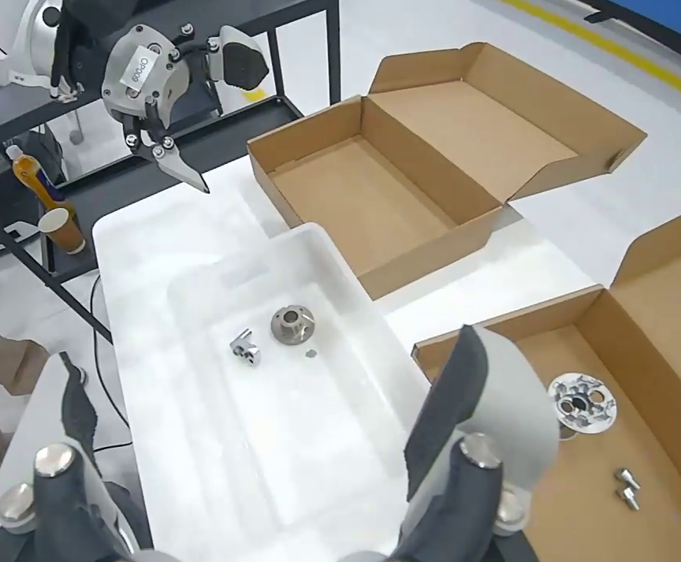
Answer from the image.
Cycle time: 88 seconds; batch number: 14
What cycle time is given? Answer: The cycle time given is 88 seconds.
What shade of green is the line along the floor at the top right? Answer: It isn't green; it's yellow.
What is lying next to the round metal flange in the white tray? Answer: A small silver metal part is lying next to it.
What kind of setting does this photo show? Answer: It shows an indoor robotics workspace with a white table standing on a pale floor.
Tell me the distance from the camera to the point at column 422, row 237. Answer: Roughly 55.0 cm
